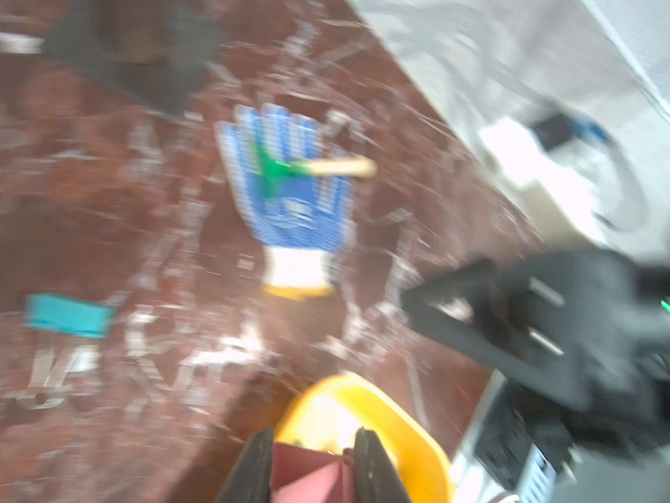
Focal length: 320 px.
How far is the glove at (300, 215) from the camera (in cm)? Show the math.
True span ≈ 23.0 cm
Endpoints: (263, 106), (327, 294)
Span in pixels = sqrt((327 - 263)^2 + (294 - 106)^2) = 199 px
Distance = focal length * true span / span in pixels = 320 * 23.0 / 199 = 37.0 cm
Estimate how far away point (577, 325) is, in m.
0.146
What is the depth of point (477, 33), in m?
0.495
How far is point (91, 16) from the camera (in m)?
0.343
